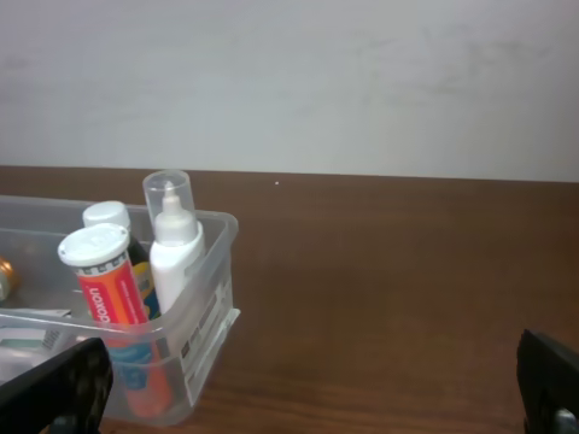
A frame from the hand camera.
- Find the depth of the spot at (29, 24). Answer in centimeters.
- Maybe 59.4 cm.
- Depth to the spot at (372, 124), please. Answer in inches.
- That's 23.4 in.
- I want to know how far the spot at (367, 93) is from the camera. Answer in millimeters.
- Looks like 574 mm.
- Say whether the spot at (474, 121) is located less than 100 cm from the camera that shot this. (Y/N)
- Y
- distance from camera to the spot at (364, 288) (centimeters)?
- 38.0 cm, roughly.
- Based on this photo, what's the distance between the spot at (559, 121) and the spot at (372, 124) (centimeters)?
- Around 26.8 cm, point to point.
